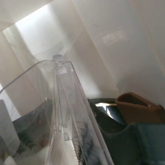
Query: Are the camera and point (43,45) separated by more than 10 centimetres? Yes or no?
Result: yes
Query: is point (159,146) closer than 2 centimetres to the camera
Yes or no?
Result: no
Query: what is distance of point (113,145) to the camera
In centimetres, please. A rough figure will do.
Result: about 5 centimetres
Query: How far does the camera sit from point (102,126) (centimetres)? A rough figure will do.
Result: about 8 centimetres
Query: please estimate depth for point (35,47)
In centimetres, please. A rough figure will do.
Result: about 25 centimetres
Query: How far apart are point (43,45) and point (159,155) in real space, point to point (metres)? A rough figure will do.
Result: about 0.25 metres
